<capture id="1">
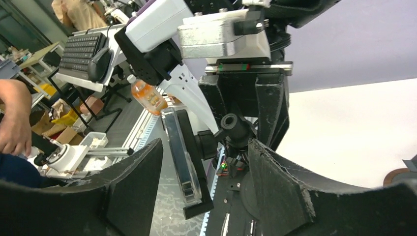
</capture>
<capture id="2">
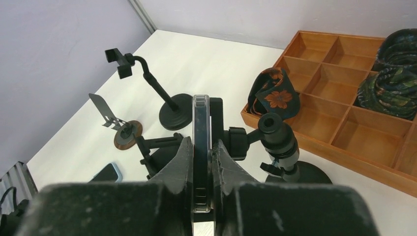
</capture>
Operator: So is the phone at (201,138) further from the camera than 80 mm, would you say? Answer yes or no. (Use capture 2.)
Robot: Yes
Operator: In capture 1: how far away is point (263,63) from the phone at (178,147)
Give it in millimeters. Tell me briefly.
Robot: The straight-line distance between the phone at (178,147) and point (263,63) is 104 mm.
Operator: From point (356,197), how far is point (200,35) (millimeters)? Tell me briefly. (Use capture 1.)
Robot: In the real scene, point (356,197) and point (200,35) are separated by 130 mm, point to point.
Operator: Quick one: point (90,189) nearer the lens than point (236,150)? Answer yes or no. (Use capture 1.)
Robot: Yes
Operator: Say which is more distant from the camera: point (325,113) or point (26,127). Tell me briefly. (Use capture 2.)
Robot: Measured from the camera, the farther of point (325,113) and point (26,127) is point (26,127).
